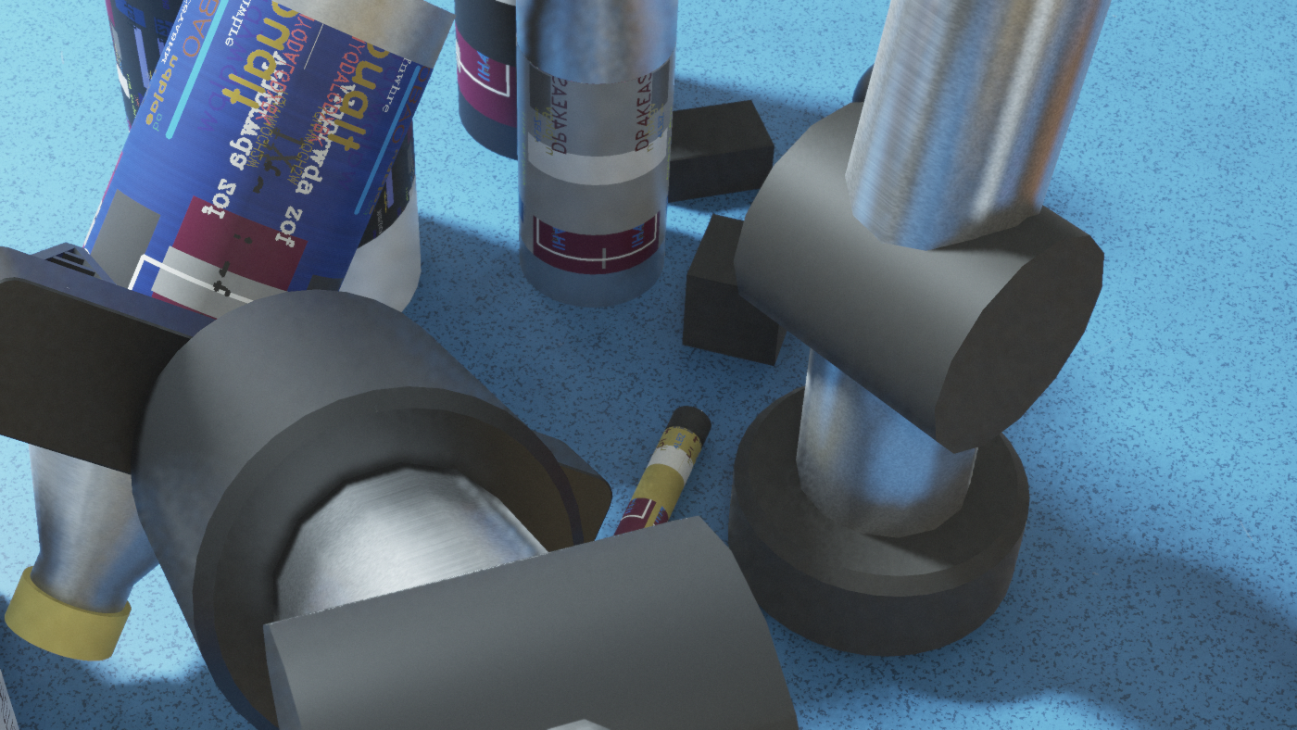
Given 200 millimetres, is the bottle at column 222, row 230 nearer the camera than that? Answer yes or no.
no

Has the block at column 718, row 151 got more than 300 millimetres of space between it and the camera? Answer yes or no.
yes

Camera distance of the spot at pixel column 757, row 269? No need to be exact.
about 528 millimetres

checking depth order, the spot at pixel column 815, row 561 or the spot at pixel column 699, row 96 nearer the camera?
the spot at pixel column 815, row 561

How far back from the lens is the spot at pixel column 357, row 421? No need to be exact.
about 351 millimetres

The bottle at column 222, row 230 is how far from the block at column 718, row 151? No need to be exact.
about 250 millimetres

